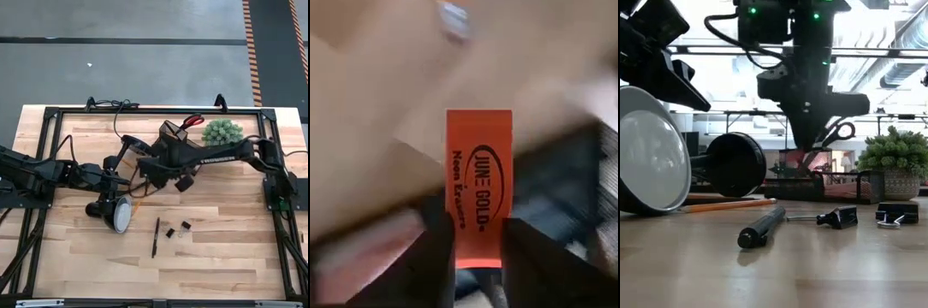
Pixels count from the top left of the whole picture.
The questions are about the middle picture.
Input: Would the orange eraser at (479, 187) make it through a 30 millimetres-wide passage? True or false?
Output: true
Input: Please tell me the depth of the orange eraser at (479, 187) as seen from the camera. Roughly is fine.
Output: 97 millimetres
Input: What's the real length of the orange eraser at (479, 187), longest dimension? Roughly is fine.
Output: 43 millimetres
